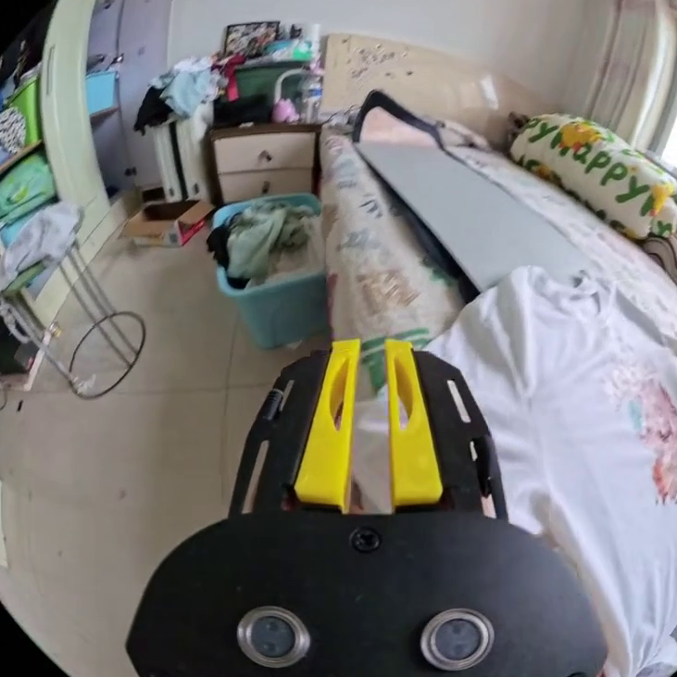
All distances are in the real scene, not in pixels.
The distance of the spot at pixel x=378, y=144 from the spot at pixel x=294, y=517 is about 123.5 cm.
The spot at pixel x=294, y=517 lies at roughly 5.2 cm from the camera.
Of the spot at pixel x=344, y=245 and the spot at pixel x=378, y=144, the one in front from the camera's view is the spot at pixel x=344, y=245.
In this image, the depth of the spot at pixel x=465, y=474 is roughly 6.1 cm.
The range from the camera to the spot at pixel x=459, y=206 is 53.4 cm.
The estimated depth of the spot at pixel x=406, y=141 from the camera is 102.6 cm.
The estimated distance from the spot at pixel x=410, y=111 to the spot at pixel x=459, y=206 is 94.2 cm.
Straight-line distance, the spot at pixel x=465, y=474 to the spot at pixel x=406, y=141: 141.4 cm.
